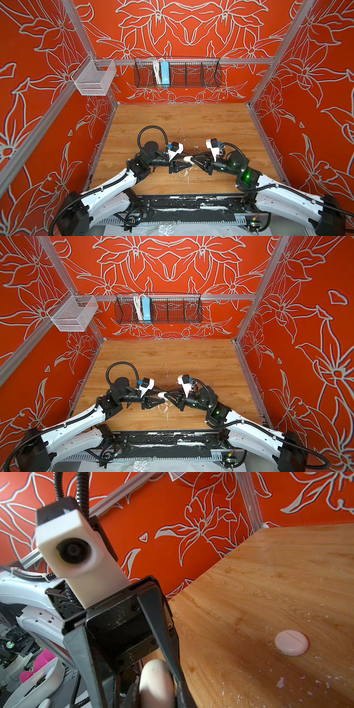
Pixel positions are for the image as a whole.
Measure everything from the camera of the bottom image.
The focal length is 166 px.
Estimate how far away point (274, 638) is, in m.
0.35
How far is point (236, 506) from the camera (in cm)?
75.8
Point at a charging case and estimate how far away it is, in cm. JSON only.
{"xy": [157, 684], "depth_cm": 8.1}
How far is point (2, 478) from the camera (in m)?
0.50
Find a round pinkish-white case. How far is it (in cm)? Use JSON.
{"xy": [292, 642], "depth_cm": 30.6}
